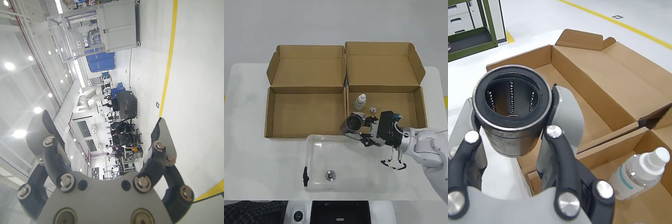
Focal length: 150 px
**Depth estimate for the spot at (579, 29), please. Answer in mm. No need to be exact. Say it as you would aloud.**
two thousand fifty-six millimetres

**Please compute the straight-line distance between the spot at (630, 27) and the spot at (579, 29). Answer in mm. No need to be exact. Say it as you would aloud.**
six hundred fifty millimetres

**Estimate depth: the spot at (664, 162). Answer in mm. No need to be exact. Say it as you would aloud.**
one hundred eighty millimetres

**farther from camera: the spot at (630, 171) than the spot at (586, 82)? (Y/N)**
N

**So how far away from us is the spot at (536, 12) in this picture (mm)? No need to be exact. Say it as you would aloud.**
two thousand four hundred ninety-seven millimetres

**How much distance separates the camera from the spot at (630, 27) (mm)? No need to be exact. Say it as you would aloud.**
two thousand one hundred eleven millimetres

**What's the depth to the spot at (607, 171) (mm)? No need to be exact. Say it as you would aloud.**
three hundred eight millimetres

